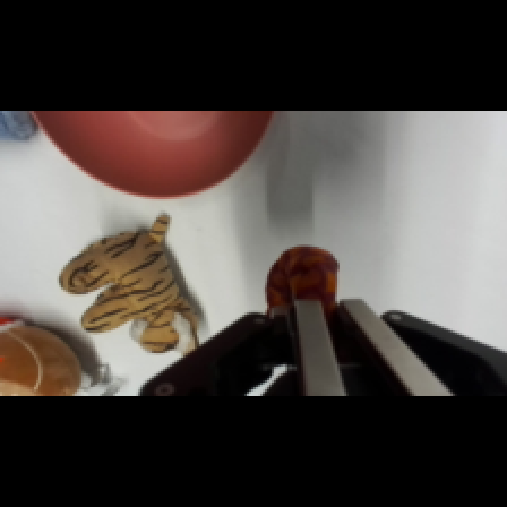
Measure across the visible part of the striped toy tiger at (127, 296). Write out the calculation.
Physical size ≈ 10.9 cm
Edge pixels: (109, 235), (143, 346)
Apparent size = √((143 - 109)² + (346 - 235)²) = 116 px
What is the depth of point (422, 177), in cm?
24.6
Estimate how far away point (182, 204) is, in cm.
25.9
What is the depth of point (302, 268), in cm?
13.4
